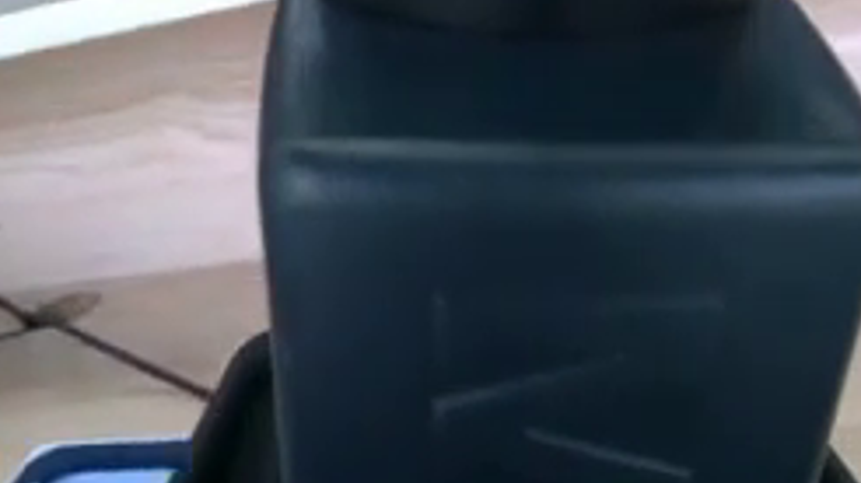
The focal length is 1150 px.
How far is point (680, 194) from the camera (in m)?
0.061
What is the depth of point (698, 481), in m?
0.071
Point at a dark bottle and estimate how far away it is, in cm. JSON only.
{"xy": [575, 155], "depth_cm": 6.0}
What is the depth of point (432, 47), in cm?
6.8
